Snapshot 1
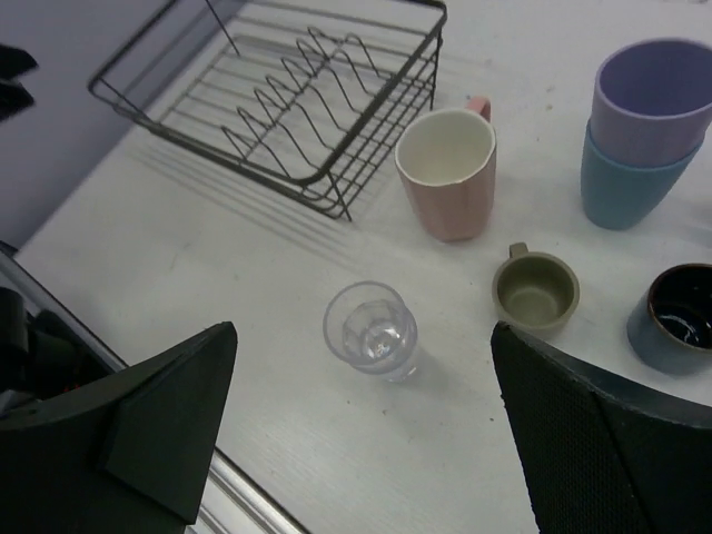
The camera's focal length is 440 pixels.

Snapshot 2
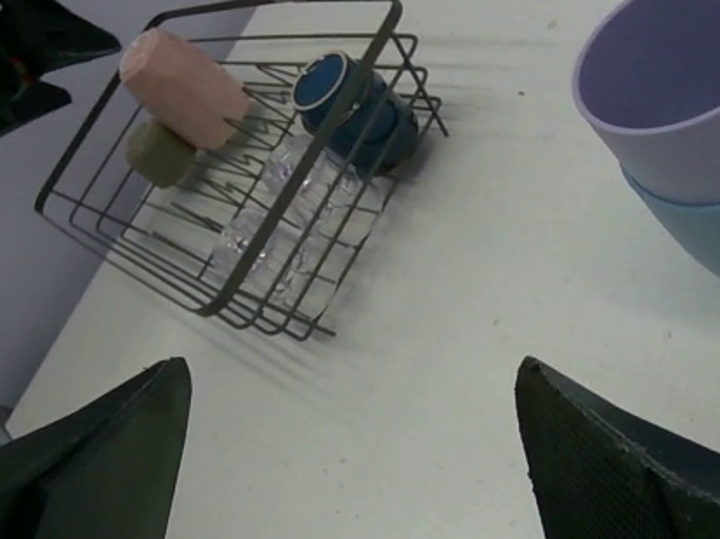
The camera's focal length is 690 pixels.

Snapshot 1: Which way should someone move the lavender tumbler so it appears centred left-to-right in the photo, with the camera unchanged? left
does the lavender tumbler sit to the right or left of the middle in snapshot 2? right
